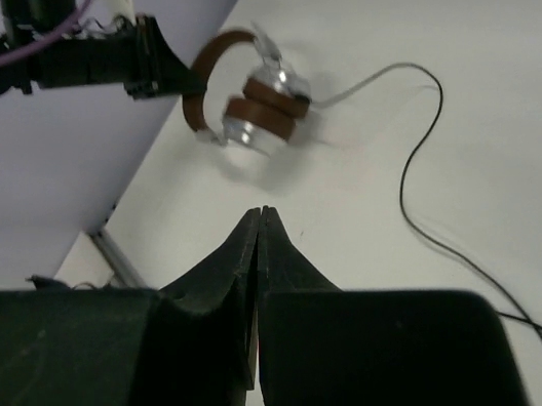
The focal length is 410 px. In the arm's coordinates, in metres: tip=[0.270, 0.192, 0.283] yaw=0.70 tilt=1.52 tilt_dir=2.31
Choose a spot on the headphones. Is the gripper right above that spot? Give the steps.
Headphones: at (260, 119)
Going straight down, the gripper lands at: (472, 340)
Gap right in the image ≈ -0.124 m
Gap up in the image ≈ 0.218 m
Image right, in the arm's axes = (cos(yaw), sin(yaw)) = (cos(0.70), sin(0.70)) = (0.765, 0.644)
Image up, in the arm's axes = (-sin(yaw), cos(yaw)) = (-0.644, 0.765)
Move = gap right × image right + gap up × image up = -0.124 × (0.765, 0.644) + 0.218 × (-0.644, 0.765) = (-0.235, 0.087) m
Target = tip + move = (0.270, 0.192) + (-0.235, 0.087) = (0.035, 0.279) m
Length of the move = √((-0.235)² + 0.087²) = 0.251 m
Lined up (within 0.02 m)? 0.251 ≥ 0.02, so no
